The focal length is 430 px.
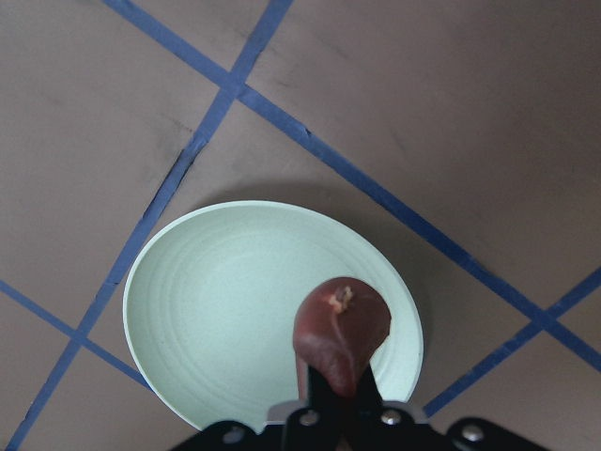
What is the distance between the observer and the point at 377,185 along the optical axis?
25.9 cm

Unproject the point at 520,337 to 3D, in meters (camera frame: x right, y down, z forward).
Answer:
(0.140, 0.073, 0.282)

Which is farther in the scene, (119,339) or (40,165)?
(119,339)

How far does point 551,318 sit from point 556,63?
0.154m

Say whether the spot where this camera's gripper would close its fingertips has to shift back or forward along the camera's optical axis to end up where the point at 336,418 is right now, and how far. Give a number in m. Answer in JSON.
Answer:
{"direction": "back", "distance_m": 0.043}

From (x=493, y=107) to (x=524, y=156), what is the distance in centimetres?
3.3

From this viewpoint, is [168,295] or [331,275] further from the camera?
[168,295]

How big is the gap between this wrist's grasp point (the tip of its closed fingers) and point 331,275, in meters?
0.126

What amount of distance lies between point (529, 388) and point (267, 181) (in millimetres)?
225

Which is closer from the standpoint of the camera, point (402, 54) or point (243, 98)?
point (402, 54)

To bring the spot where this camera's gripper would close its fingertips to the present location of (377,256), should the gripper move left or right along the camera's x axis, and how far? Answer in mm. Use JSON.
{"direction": "right", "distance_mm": 30}

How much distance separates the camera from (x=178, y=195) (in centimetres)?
28.3

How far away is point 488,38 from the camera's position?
22.1 centimetres

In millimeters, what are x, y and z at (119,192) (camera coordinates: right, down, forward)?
(-123, -22, 289)

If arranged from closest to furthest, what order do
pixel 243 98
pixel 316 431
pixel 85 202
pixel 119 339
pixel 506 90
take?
pixel 316 431 < pixel 506 90 < pixel 243 98 < pixel 85 202 < pixel 119 339

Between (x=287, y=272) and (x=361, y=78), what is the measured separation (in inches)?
5.09

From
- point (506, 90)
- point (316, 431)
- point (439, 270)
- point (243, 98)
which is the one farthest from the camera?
point (439, 270)

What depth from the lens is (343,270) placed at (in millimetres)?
281

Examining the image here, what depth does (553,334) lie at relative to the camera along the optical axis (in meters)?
0.277

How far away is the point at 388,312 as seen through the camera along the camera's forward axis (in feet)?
0.519

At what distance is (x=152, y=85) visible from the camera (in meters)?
0.258

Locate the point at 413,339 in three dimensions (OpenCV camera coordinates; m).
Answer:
(0.068, 0.071, 0.270)

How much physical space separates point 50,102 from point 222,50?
11.9 cm

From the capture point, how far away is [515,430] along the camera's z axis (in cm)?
31.0

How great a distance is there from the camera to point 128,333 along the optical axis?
0.299 meters

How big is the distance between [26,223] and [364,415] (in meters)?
0.294

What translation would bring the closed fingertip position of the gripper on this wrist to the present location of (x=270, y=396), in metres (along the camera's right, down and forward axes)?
(-0.037, 0.072, 0.170)
